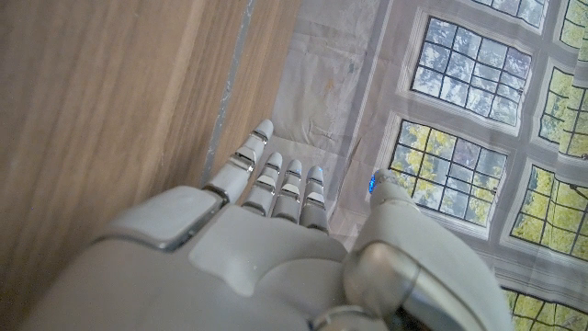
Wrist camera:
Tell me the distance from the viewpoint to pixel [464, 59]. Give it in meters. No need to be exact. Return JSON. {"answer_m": 0.47}
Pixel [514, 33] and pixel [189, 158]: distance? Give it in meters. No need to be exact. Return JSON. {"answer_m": 0.73}
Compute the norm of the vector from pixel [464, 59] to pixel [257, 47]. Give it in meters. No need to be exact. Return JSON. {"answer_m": 0.49}
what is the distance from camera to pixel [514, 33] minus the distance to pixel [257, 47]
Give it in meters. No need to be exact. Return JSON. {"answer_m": 0.20}
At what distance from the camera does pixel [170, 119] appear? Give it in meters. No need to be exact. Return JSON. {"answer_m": 0.14}
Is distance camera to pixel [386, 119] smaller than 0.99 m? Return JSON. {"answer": true}
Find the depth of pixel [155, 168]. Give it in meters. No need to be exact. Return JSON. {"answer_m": 0.13}
